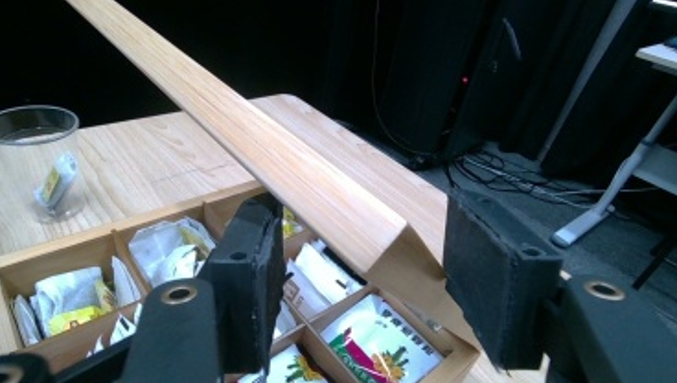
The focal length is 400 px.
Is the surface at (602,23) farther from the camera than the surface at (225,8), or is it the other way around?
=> That would be the surface at (602,23).
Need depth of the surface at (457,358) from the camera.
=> 0.8 feet.
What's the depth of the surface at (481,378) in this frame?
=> Approximately 1.1 feet.
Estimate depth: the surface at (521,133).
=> Its depth is about 7.3 feet.
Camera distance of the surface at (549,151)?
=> Its depth is about 7.0 feet.
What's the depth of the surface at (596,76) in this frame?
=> Around 6.0 feet.
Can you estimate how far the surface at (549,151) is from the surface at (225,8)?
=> The distance is about 5.9 feet.
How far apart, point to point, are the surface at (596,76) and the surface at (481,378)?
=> Best guess: 6.5 feet.
